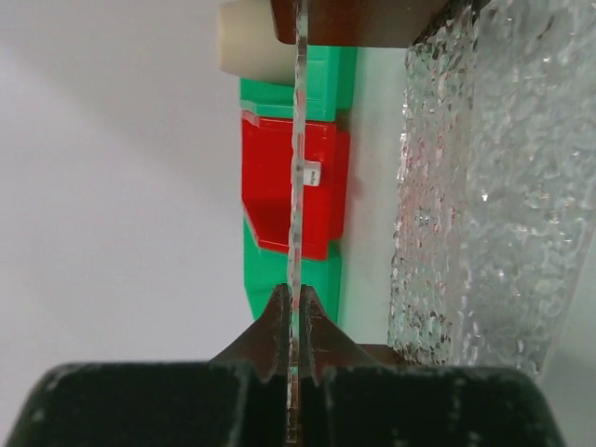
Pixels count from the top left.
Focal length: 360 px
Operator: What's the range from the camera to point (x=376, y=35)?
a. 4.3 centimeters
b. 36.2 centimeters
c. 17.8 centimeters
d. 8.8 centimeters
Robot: c
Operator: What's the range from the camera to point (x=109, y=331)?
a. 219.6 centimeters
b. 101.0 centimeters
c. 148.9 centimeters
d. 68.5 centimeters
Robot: d
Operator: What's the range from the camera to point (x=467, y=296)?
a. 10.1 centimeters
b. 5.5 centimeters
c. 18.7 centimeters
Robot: c
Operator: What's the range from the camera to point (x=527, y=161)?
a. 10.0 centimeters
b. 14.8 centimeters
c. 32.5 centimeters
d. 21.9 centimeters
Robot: b
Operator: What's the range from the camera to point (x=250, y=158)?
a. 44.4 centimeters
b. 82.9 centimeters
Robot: a
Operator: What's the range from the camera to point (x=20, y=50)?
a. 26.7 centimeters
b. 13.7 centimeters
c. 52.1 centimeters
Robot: c
